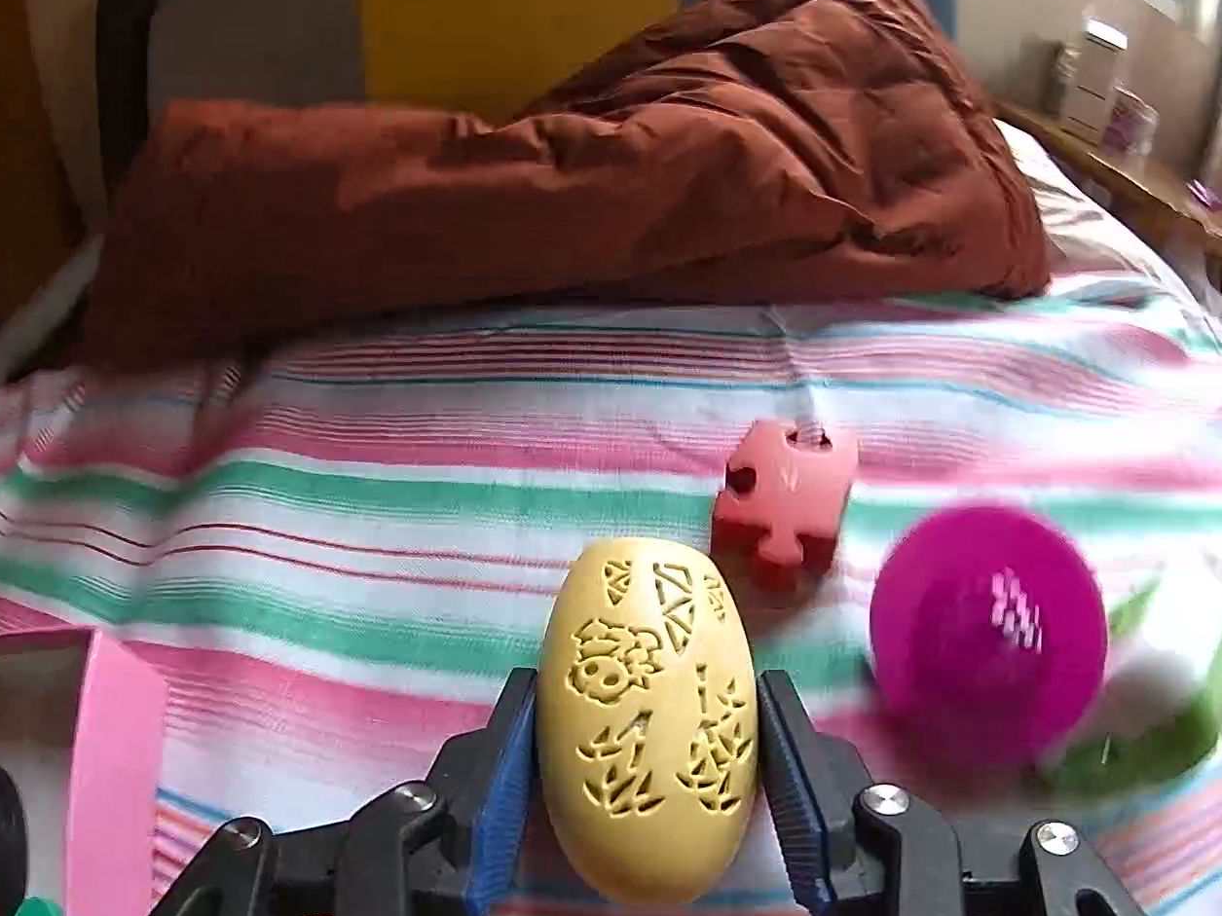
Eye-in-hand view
Q1. Relative to the magenta disc, is steering to the left a move toward or away from it?
A1. Away from

Q2. Should I advise someone starting from the magenta disc to search to the right in the image for the yellow carved egg located at (648, 731)?
A2. No

